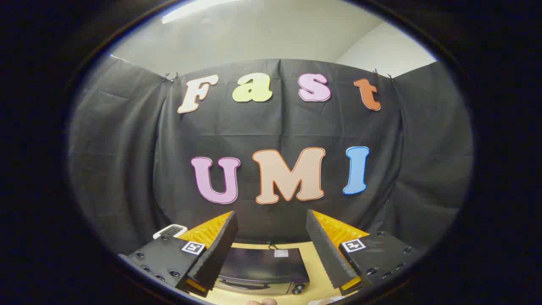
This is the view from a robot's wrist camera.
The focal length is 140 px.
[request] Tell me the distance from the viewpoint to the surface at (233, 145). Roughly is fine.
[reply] Roughly 68 centimeters.
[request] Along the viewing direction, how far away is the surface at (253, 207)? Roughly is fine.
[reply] Roughly 66 centimeters.
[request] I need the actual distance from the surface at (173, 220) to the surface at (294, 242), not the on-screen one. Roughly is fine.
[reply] Roughly 82 centimeters.
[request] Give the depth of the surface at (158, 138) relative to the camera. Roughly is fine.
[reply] Roughly 69 centimeters.
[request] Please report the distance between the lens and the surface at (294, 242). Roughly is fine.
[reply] Roughly 66 centimeters.
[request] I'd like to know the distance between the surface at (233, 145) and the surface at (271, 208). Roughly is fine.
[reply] Roughly 41 centimeters.
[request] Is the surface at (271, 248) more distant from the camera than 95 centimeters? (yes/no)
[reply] No.
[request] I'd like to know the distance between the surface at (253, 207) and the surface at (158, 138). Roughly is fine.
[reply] Roughly 83 centimeters.
